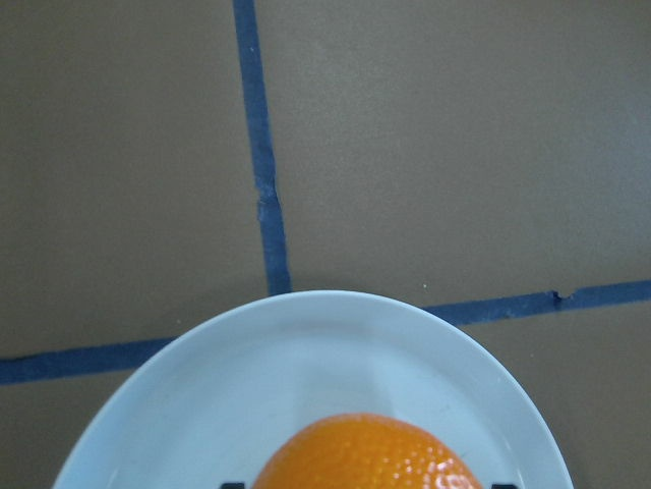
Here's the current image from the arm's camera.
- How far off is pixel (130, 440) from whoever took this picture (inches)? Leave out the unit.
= 6.3
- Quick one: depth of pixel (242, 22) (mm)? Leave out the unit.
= 218
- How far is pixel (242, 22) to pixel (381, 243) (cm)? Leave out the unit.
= 12.1
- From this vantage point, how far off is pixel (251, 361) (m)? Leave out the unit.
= 0.176
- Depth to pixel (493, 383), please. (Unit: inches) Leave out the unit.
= 7.3
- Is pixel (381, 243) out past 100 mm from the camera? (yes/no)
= yes
